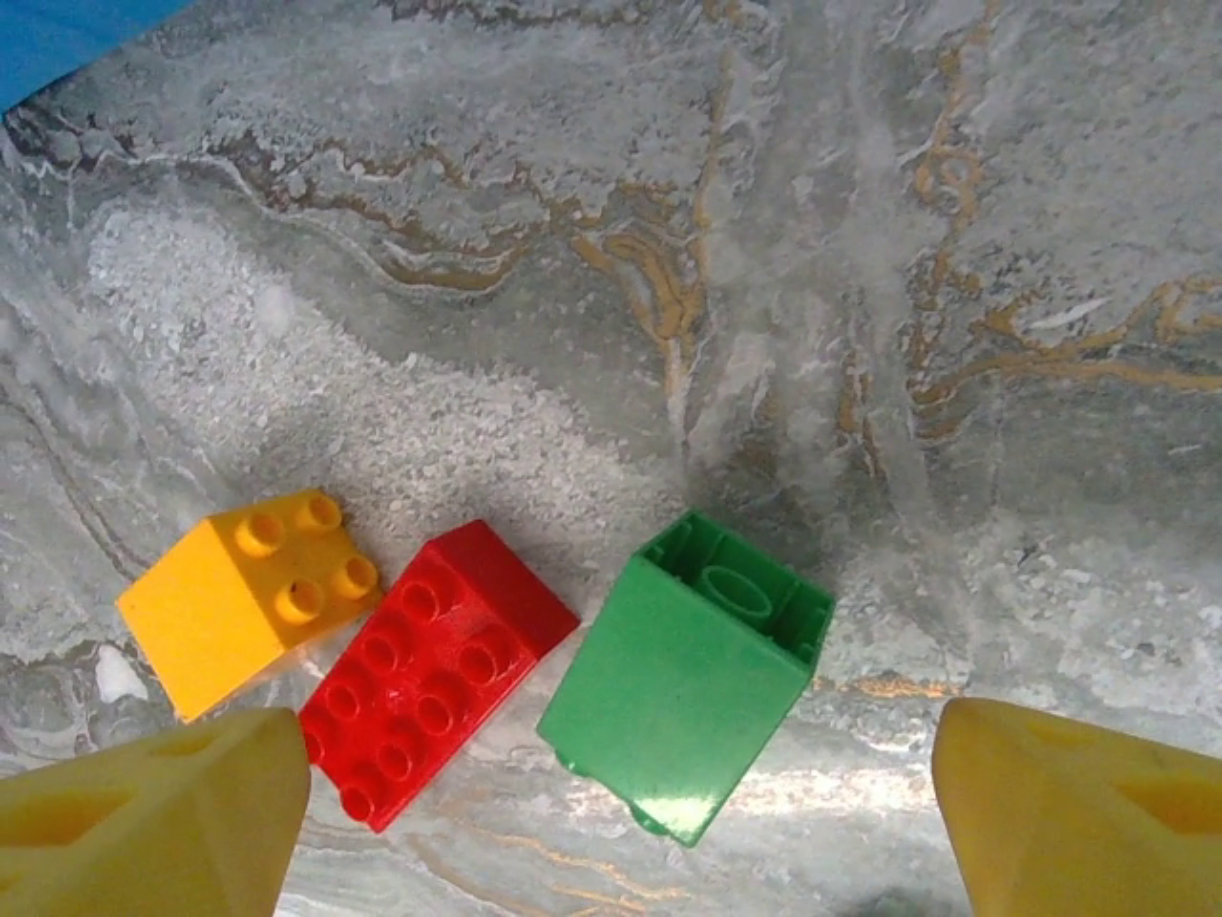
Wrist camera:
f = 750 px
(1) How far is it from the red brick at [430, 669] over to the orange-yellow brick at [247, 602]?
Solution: 3.8cm
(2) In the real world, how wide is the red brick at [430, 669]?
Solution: 3.1cm
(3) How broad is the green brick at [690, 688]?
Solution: 3.1cm
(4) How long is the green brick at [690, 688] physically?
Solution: 4.9cm
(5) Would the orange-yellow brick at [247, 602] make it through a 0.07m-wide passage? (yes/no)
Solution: yes
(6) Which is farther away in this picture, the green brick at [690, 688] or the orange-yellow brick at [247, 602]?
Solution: the orange-yellow brick
